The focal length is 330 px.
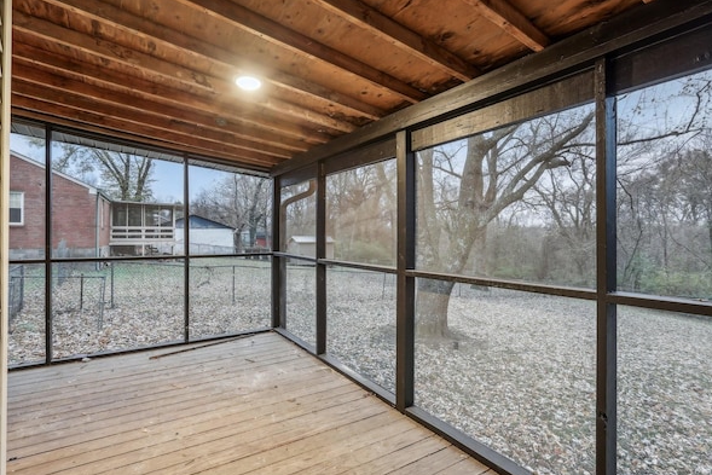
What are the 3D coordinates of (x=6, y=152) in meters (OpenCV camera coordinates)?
(-1.23, -0.30, 1.15)

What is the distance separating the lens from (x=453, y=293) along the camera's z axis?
2.67 metres

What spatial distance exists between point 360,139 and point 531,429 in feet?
8.79

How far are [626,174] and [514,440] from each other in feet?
6.16

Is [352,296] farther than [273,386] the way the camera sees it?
Yes

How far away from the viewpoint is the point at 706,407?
1.54 m

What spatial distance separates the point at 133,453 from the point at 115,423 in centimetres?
49

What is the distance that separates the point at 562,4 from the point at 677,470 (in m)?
2.40

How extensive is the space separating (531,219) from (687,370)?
3.41ft

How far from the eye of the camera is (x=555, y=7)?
62.0 inches

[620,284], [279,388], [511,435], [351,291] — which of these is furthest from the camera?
[351,291]

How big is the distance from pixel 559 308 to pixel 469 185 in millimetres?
1059

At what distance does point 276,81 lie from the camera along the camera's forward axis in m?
2.17

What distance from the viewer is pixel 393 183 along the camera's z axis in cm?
318

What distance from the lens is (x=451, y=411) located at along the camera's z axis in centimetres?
268

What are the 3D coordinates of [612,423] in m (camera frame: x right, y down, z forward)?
(1.26, 0.92, 1.62)

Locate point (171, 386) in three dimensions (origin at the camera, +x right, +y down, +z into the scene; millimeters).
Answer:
(-1757, 1412, 3068)

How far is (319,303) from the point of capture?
3.95 metres

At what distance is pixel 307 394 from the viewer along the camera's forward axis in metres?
2.98

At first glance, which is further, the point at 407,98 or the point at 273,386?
the point at 273,386

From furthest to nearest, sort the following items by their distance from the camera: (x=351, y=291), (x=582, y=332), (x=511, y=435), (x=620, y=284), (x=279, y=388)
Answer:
(x=351, y=291) > (x=279, y=388) > (x=511, y=435) > (x=582, y=332) > (x=620, y=284)

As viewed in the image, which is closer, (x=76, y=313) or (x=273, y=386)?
(x=273, y=386)

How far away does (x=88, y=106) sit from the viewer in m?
2.82
